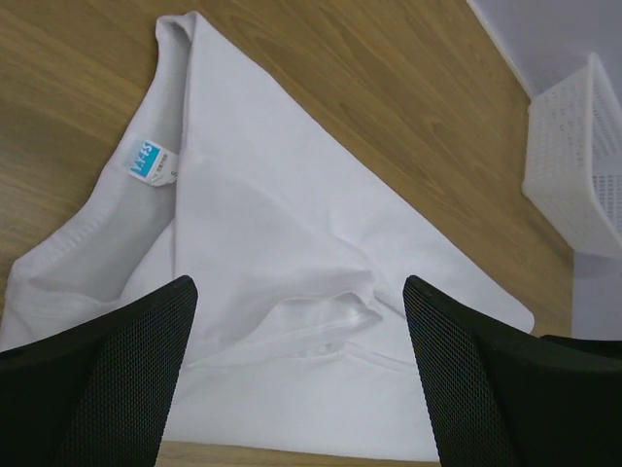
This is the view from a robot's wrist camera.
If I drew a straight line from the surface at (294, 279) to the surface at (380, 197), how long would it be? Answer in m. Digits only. 0.134
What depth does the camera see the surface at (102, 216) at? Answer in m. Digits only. 0.215
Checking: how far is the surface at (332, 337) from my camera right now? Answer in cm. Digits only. 32.4
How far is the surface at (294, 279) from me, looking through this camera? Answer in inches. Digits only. 11.9
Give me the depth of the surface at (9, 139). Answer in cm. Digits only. 19.0
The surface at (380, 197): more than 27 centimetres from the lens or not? Yes.
